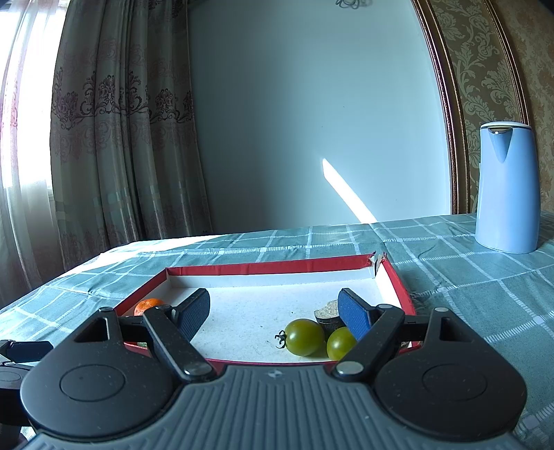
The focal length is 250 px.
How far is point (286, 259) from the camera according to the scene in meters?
0.453

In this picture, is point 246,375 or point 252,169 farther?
point 252,169

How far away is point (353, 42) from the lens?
0.886 m

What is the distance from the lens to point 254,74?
1.127 meters

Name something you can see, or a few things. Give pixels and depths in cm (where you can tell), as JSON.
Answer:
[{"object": "table", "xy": [467, 277], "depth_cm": 27.5}, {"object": "light blue kettle", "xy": [507, 187]}]

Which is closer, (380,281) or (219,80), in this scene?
(380,281)

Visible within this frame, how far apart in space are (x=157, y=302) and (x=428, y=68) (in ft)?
3.870

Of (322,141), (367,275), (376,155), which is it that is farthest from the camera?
(322,141)

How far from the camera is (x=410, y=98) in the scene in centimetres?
84.9

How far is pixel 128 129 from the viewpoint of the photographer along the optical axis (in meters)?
0.952

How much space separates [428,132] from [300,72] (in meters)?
0.627

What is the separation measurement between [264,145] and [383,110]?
0.578 m

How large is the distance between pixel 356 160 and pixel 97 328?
1.097 meters

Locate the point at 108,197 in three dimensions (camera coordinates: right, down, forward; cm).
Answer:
(-64.4, -12.7, 85.4)

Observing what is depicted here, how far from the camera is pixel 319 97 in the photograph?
103.1 centimetres

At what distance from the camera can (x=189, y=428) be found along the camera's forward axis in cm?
3.6

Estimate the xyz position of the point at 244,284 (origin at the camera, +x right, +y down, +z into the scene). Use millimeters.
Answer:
(-41, 75, 356)

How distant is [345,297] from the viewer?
0.120 metres
